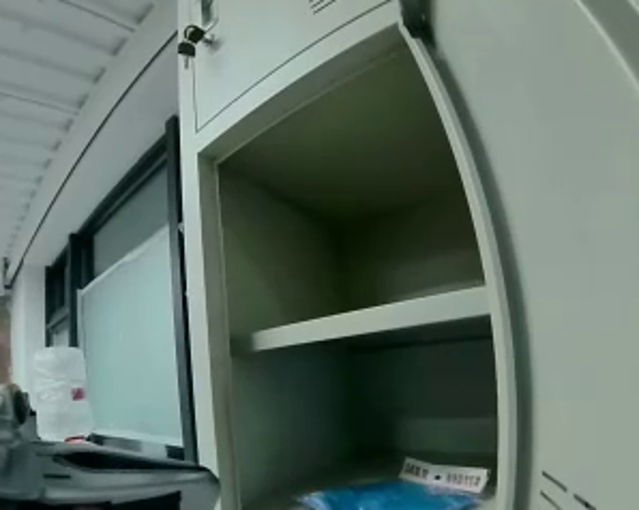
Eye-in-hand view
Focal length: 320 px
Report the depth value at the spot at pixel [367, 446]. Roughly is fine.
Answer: About 587 millimetres.
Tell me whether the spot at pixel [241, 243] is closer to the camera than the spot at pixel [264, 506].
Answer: No.
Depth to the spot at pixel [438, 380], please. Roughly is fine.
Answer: It's 566 millimetres away.
